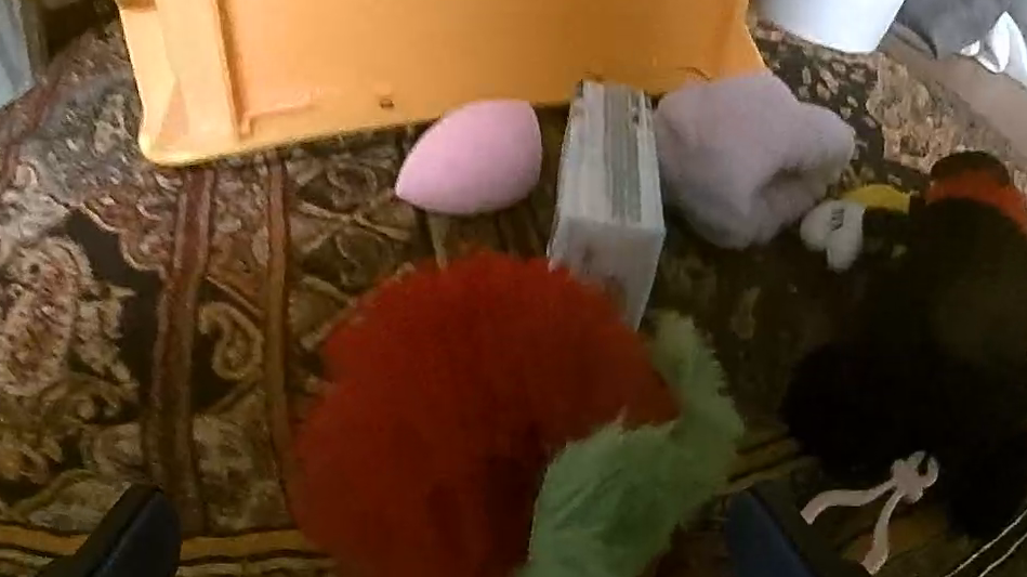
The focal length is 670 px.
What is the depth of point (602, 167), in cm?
16.8
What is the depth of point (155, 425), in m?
0.17
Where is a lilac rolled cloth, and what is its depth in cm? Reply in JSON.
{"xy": [753, 160], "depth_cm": 19.8}
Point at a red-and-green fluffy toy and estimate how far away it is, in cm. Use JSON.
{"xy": [494, 453], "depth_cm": 10.0}
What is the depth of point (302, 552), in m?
0.15
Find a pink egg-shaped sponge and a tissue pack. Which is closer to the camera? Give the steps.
Pink egg-shaped sponge: pixel (472, 171), depth ~ 21.6 cm
Tissue pack: pixel (613, 193), depth ~ 16.1 cm
Depths: 16.1 < 21.6
Closer: tissue pack
